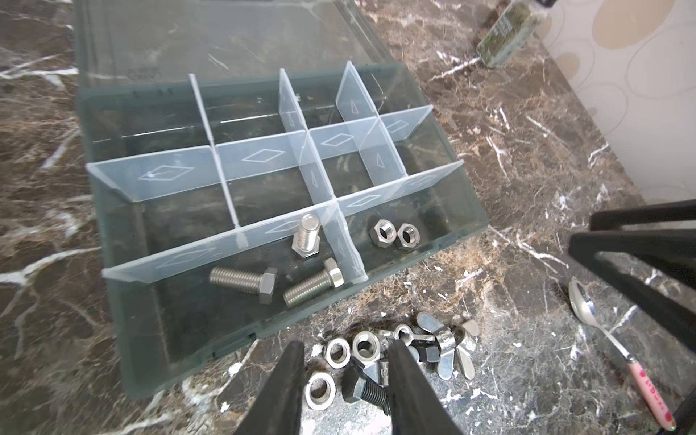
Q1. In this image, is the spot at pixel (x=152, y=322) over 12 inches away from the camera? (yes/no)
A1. no

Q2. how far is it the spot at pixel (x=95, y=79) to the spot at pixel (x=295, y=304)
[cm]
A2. roughly 27 centimeters

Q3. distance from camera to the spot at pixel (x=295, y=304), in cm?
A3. Roughly 20 centimeters from the viewpoint.

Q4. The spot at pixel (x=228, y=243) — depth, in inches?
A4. About 7 inches from the camera.

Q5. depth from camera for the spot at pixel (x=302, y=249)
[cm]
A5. Somewhere near 21 centimeters.

